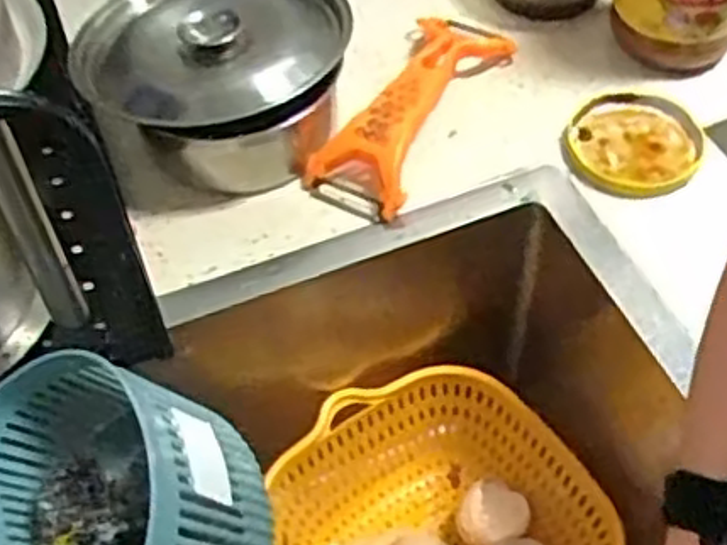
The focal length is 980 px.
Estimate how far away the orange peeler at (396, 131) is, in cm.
63.5
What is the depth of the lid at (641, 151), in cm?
62.9
